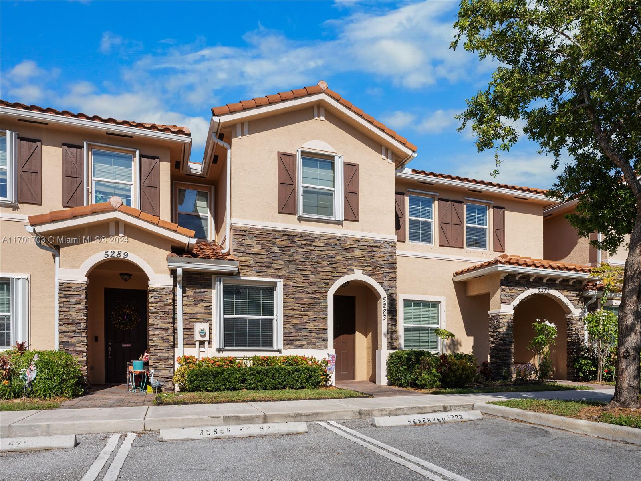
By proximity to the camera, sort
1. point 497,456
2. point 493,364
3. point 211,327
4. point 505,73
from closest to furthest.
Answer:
point 497,456 < point 505,73 < point 211,327 < point 493,364

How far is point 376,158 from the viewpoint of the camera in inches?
621

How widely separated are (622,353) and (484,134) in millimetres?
4787

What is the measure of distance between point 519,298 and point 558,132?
669 cm

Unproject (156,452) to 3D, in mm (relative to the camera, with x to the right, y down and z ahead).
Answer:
(-2168, 2792, 7266)

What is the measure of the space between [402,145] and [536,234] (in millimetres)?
6759

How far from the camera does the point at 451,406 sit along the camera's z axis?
10711 millimetres

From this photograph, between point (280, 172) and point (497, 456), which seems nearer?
point (497, 456)

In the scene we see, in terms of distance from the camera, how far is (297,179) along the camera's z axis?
14.7m

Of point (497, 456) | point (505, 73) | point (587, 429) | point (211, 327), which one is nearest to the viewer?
point (497, 456)

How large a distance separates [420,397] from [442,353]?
14.9 feet

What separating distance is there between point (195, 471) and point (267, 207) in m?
8.66

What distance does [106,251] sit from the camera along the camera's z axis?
483 inches

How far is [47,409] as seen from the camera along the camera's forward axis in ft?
32.0

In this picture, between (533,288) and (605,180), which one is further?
(533,288)

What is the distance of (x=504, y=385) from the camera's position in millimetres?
14758

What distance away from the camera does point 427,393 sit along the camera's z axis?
13.2 m

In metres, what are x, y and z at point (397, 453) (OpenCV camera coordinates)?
(1.02, 2.81, 7.27)

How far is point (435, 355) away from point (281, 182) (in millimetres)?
6530

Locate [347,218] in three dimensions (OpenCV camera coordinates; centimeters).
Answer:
(75, -61, 1511)

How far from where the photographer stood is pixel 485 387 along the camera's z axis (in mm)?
14250

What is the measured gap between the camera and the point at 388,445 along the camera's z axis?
778 cm
